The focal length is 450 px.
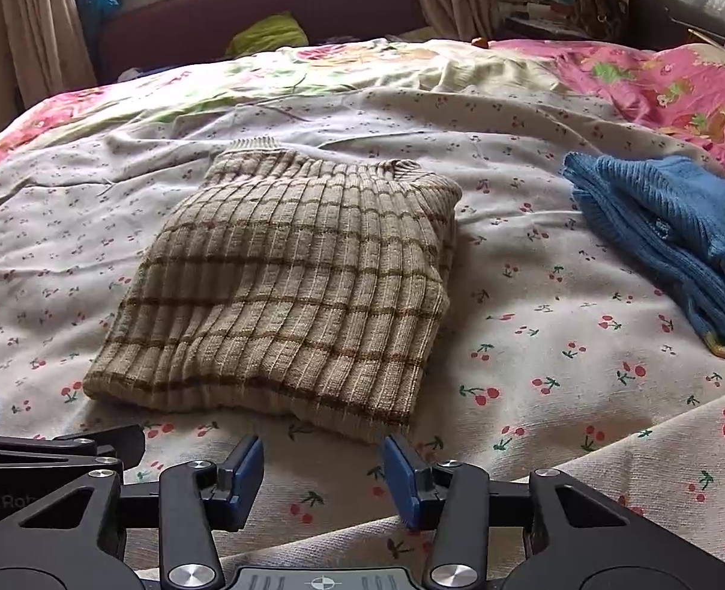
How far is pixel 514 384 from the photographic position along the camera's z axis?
0.643 ft

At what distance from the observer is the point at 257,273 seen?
238mm

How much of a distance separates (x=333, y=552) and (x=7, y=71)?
9.285ft

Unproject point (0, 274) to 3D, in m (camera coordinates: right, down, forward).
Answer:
(-0.350, -0.030, 0.331)

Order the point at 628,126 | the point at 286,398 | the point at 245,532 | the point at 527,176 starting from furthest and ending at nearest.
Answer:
the point at 628,126
the point at 527,176
the point at 286,398
the point at 245,532

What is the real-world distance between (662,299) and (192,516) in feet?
0.96

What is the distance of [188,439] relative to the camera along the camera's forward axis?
185mm

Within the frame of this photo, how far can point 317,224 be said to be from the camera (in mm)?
256

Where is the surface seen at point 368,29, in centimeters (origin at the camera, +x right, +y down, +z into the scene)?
(5.4, -126.4, 185.9)

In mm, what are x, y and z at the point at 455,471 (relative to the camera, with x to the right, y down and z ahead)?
(20, 37, 88)

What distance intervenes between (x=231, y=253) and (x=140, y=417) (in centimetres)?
10.4

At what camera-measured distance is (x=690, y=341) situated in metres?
0.21

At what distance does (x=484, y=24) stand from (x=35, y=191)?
6.013 feet

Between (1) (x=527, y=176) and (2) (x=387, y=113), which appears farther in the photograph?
(2) (x=387, y=113)

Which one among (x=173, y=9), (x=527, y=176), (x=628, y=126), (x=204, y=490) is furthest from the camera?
(x=173, y=9)

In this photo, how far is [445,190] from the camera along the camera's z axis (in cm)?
29.6

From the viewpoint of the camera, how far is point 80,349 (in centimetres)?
26.3

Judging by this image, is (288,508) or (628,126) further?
(628,126)

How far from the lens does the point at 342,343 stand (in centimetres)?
20.0

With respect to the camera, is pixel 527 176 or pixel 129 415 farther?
pixel 527 176

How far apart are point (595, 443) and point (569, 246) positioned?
0.17 m

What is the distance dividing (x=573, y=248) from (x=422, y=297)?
155 mm

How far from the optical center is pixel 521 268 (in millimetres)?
292
